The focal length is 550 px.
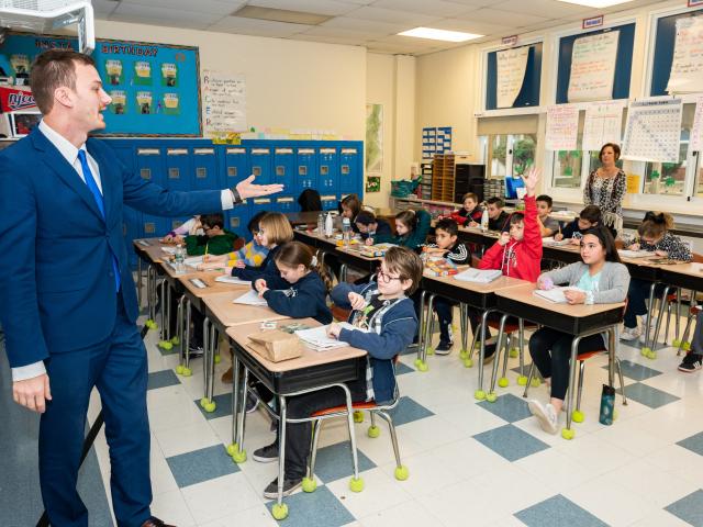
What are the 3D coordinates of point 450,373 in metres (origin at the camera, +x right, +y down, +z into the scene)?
(0.71, 0.78, 3.93)

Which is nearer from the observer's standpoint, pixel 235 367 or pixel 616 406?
pixel 235 367

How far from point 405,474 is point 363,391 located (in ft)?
1.55

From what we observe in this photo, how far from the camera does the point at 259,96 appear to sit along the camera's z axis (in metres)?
7.93

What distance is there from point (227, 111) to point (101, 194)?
6.26 meters

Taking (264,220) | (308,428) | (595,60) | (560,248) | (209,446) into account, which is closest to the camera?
(308,428)

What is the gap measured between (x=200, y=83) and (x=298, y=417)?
247 inches

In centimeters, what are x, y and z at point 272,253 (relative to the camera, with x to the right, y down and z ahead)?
(-50, -7, 355)

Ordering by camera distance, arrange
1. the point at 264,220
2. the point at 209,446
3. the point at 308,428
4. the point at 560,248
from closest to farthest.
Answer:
the point at 308,428 < the point at 209,446 < the point at 264,220 < the point at 560,248

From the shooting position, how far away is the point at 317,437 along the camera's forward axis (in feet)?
8.87

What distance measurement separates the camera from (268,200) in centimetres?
808

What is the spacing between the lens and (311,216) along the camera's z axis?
24.3ft

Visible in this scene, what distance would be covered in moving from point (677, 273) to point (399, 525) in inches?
118

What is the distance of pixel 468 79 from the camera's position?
841 cm

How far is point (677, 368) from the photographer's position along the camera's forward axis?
4.04 m

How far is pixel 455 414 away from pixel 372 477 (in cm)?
84

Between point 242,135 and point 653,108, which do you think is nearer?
point 653,108

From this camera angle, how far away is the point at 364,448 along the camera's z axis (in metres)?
2.90

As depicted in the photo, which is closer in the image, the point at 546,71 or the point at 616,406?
the point at 616,406

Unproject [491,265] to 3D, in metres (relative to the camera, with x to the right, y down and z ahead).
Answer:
(1.08, 0.01, 4.27)

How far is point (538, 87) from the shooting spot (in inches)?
293

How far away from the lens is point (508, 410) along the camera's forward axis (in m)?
3.36

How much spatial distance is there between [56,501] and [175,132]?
6303 mm
